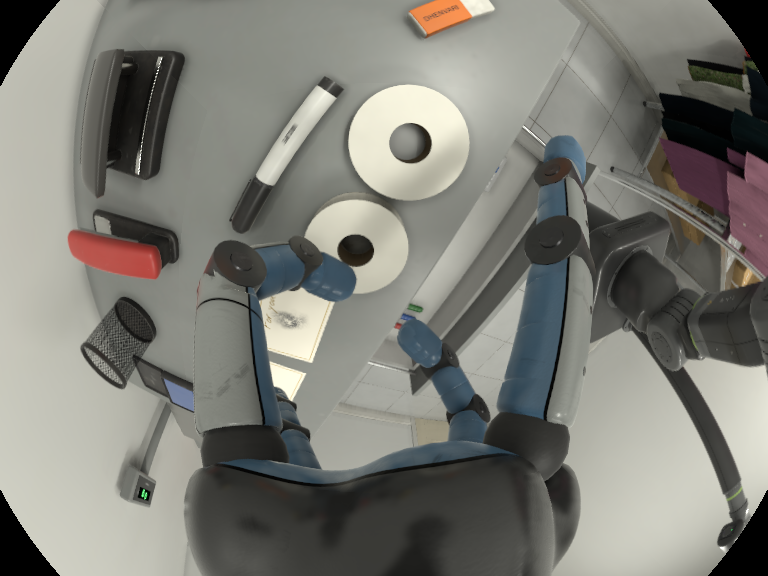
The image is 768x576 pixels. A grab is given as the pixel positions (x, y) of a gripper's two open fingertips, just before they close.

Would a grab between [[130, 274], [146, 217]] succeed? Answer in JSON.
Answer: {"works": true}

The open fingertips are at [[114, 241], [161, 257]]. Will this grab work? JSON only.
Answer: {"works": false, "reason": "too_narrow"}

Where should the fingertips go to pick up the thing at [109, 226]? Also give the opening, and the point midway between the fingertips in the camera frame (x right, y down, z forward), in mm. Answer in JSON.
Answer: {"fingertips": [[114, 208], [128, 277]], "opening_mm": 80, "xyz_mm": [-263, -43, 163]}

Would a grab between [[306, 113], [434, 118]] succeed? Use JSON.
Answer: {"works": false, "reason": "finger_hits_object"}

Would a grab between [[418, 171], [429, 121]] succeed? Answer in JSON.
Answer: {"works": false, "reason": "too_narrow"}

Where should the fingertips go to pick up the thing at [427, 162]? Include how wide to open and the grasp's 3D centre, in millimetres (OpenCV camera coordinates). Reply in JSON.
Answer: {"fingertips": [[406, 202], [441, 89]], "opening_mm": 90, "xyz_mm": [28, -101, 166]}

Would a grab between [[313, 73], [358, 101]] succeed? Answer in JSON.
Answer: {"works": false, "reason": "off_balance"}

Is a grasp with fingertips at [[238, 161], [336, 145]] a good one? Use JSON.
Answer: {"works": true}

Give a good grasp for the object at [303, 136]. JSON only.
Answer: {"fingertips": [[261, 145], [300, 173]]}

